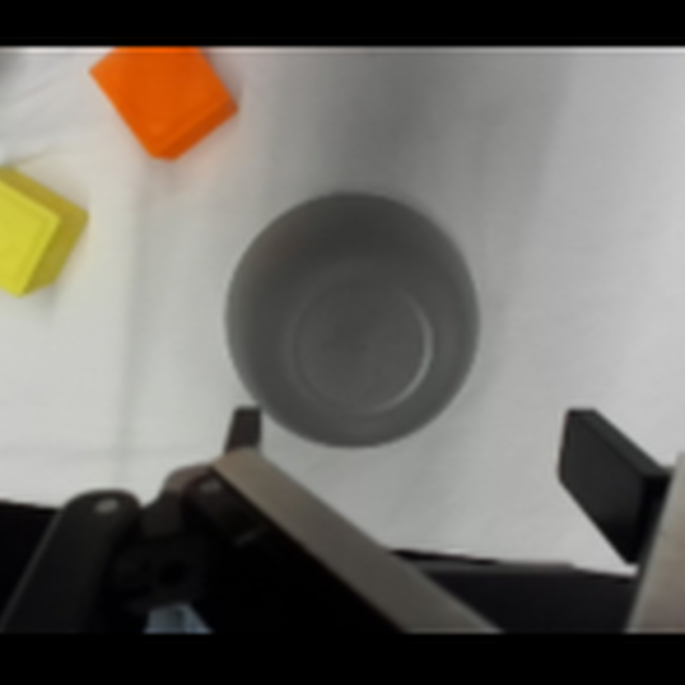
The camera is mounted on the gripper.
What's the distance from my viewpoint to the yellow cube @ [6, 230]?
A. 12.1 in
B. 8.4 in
A
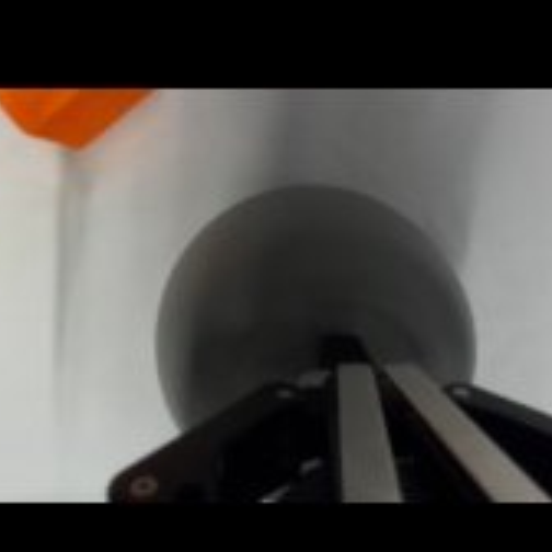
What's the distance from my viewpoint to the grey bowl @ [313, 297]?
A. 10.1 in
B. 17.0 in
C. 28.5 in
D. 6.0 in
D
